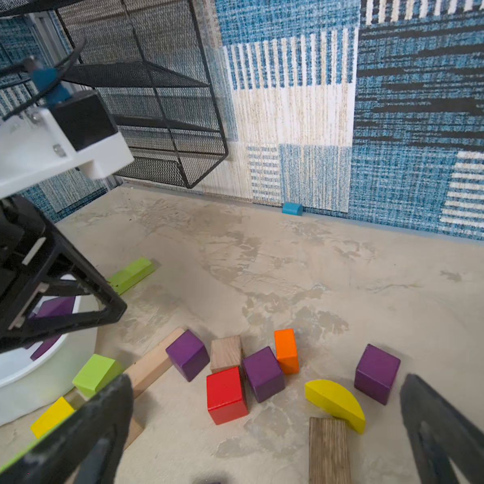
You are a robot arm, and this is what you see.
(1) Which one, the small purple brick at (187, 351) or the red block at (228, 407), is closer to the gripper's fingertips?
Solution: red block
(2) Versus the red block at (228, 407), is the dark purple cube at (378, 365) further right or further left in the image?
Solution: right
